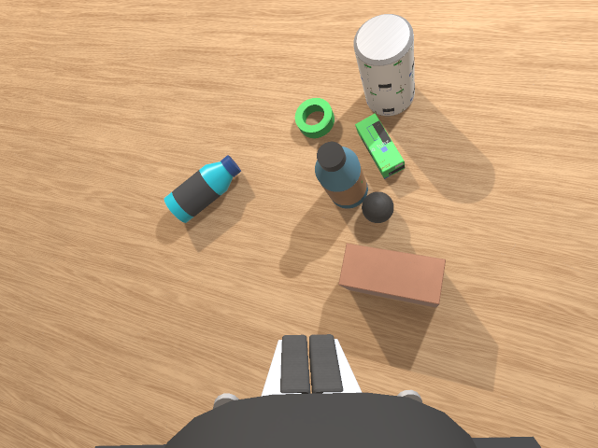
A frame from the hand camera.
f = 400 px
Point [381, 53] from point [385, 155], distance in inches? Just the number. 4.9
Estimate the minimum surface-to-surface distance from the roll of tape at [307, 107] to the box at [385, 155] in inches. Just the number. 1.5
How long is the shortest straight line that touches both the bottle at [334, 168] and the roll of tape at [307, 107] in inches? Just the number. 2.5
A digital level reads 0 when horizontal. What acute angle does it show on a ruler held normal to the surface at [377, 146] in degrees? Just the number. 90
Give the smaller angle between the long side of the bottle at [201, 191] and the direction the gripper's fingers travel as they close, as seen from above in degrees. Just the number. 34
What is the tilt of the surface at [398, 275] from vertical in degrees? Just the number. 90
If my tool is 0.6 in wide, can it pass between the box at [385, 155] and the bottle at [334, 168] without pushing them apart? yes
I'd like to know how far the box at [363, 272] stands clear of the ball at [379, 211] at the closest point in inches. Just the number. 1.6
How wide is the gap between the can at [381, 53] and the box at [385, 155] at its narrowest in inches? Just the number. 0.4
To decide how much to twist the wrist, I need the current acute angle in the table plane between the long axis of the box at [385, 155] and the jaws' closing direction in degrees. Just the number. 67
